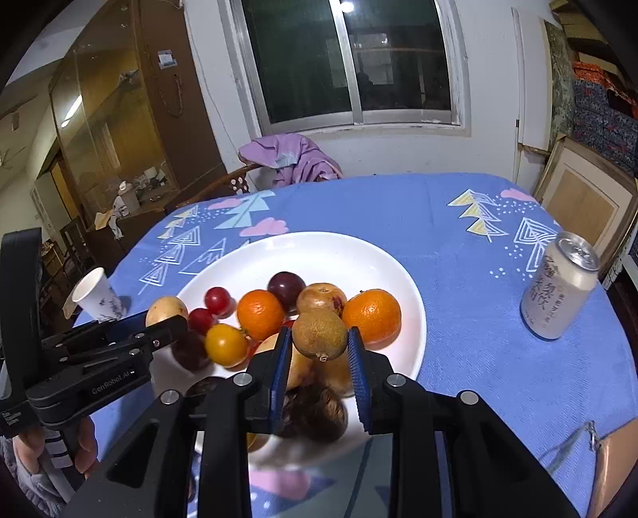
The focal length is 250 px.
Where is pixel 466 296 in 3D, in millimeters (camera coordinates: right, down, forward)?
(151, 25, 221)

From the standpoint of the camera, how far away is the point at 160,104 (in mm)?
736

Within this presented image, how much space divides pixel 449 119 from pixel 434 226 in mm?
1125

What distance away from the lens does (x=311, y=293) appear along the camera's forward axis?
20.5 centimetres

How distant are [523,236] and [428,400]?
1.096 ft

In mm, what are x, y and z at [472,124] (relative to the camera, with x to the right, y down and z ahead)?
(752, -727, 878)

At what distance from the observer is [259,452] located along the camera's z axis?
130 millimetres

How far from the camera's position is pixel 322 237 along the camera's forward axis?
28.4cm

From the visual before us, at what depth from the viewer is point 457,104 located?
2.942 ft

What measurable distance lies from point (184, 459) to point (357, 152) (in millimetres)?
1303

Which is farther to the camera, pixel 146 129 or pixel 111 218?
pixel 111 218

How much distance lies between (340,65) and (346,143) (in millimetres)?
457

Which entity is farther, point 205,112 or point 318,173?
point 205,112

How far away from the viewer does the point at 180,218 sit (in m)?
0.52

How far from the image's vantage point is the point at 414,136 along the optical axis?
3.319 ft

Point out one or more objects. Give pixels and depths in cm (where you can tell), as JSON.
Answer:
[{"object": "drink can", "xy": [558, 287]}, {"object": "small brown-green fruit", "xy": [319, 334], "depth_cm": 11.7}]

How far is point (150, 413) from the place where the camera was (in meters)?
0.05

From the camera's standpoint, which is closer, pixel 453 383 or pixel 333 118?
pixel 453 383
